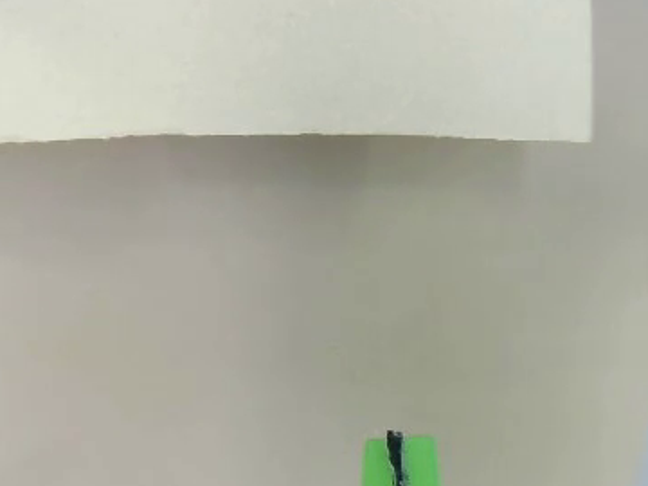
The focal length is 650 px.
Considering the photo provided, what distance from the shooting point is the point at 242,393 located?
443 mm

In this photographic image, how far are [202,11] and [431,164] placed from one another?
18.2cm

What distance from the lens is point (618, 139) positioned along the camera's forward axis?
384 mm

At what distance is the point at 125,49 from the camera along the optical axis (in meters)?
0.267

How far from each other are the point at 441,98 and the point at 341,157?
12.7 centimetres

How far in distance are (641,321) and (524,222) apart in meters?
0.121

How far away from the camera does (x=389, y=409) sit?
0.446 metres

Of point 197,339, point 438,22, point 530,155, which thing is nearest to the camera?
point 438,22

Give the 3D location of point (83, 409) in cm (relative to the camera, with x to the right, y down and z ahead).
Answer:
(-17.9, 12.2, 45.1)

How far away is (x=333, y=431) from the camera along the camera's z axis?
0.452m

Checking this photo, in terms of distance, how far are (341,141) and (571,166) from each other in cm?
14.6

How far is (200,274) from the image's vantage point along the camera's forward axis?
41.6 centimetres

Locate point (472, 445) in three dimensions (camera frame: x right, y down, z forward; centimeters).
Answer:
(10.9, 14.8, 45.5)

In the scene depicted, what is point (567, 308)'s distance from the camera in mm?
420

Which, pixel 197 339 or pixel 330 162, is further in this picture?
pixel 197 339

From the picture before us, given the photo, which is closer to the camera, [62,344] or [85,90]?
[85,90]

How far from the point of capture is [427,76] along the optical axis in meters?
0.268

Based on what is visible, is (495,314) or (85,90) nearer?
(85,90)

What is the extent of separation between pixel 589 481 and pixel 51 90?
0.466 meters

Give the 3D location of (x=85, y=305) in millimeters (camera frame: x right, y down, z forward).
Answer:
(-163, 41, 425)

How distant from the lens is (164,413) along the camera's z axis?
0.450 metres

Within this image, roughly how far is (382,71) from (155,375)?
27.7 centimetres

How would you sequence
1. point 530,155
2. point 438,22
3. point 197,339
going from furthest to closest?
point 197,339 > point 530,155 > point 438,22
